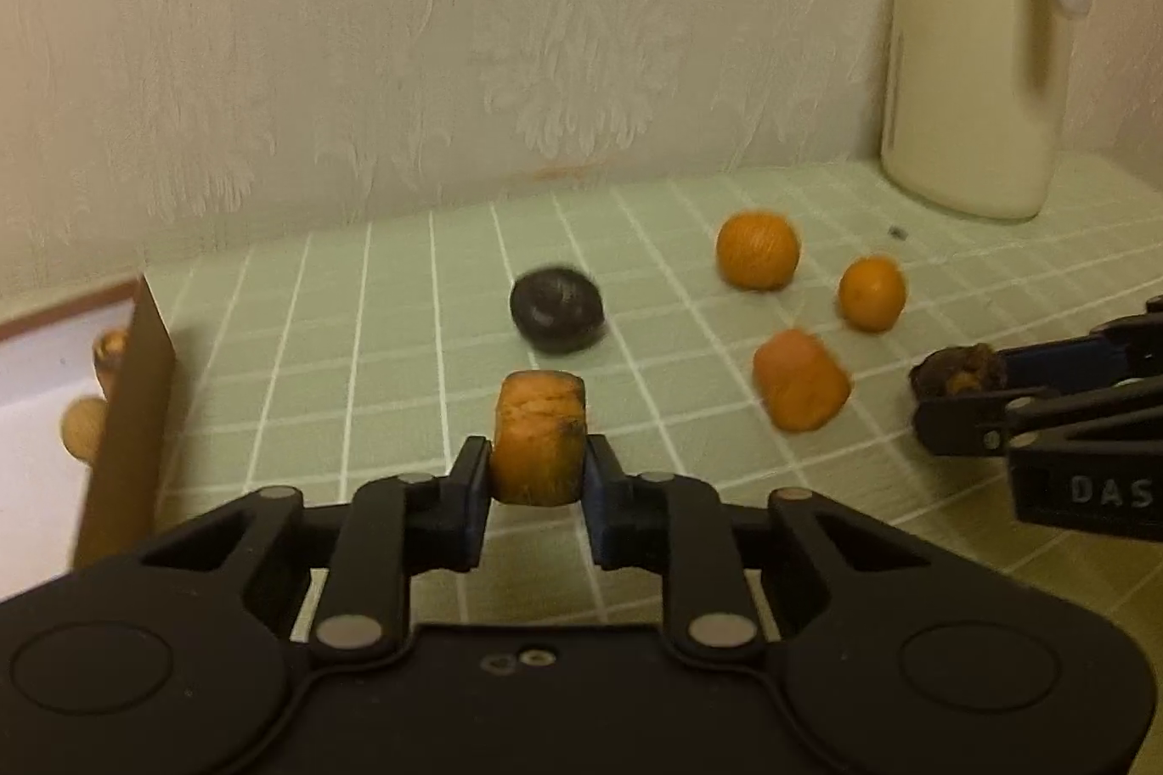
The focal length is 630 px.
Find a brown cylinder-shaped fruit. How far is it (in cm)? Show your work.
Pixel: (542, 405)
Edges: (494, 433), (585, 442)
Apparent span = √((585 - 494)² + (442 - 433)²) = 91 px
True span ≈ 2.2 cm
Distance from the camera = focal length · true span / apparent span = 630 · 2.2 / 91 = 15.2 cm
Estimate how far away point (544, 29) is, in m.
0.375
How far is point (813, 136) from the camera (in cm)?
44.3
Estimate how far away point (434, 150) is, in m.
0.403
